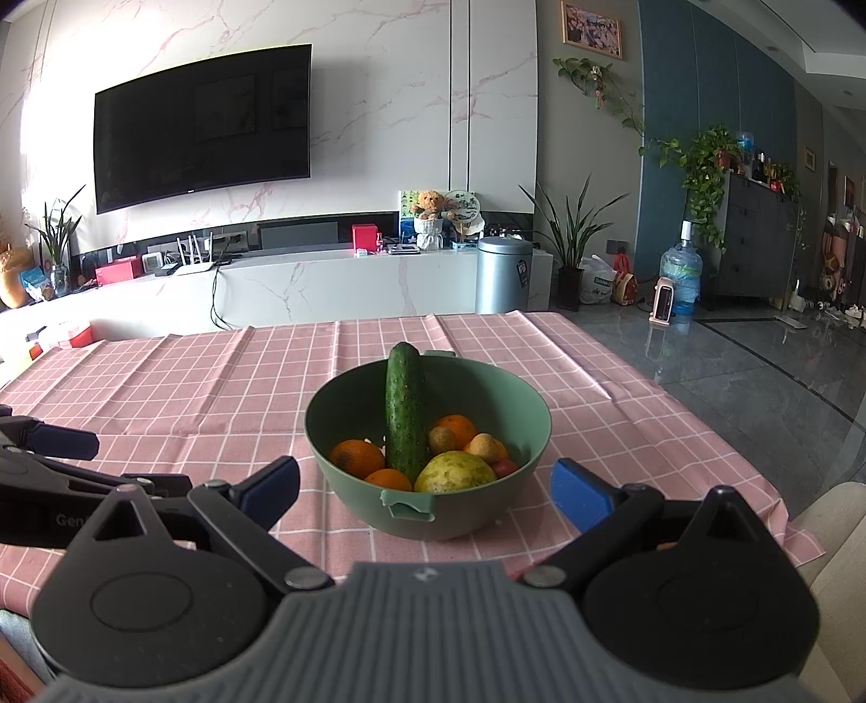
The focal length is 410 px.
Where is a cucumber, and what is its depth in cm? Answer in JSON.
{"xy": [405, 411], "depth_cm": 34.2}
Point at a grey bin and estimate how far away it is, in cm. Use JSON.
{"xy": [504, 276], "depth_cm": 169.4}
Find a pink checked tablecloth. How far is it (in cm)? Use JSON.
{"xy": [190, 390], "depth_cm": 49.4}
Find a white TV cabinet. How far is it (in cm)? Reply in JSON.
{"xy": [325, 292], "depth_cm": 181.7}
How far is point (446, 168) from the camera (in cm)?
191.0
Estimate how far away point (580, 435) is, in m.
0.414
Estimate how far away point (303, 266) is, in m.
1.748
